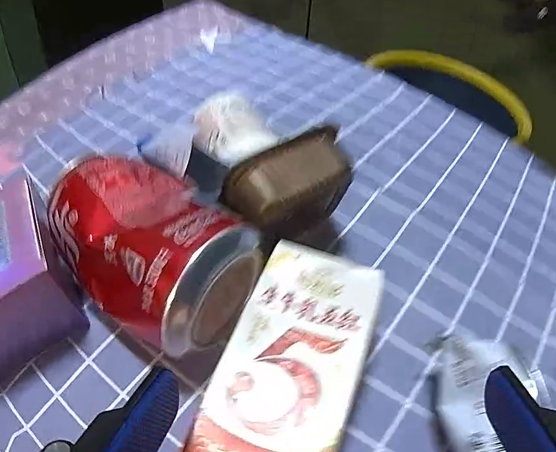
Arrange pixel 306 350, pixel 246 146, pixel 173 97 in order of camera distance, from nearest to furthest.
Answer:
pixel 306 350, pixel 246 146, pixel 173 97

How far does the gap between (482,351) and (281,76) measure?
11.88 inches

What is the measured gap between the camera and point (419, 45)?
70.3cm

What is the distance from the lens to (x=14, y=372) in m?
0.166

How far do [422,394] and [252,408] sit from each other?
0.088 metres

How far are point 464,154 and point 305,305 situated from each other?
8.22 inches

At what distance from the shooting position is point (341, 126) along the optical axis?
301mm

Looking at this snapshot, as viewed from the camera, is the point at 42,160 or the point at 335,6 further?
the point at 335,6

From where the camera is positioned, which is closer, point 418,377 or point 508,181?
point 418,377

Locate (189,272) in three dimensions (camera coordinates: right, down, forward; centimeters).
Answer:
(-3.2, 1.6, 13.8)

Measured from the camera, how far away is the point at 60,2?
3.140ft

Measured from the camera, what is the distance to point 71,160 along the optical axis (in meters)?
0.274

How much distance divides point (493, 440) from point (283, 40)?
425mm

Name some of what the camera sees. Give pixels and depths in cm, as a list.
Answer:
- red-and-white carton (289, 382): 13.5 cm
- red can (131, 237): 14.9 cm
- crumpled silver wrapper (472, 407): 13.1 cm
- brown tray (287, 176): 17.4 cm
- white bottle (232, 126): 22.1 cm

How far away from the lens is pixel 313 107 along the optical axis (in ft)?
1.042

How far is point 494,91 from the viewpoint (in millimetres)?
477

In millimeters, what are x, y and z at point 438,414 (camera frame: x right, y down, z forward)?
(75, 89, 157)

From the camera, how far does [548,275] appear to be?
210 millimetres
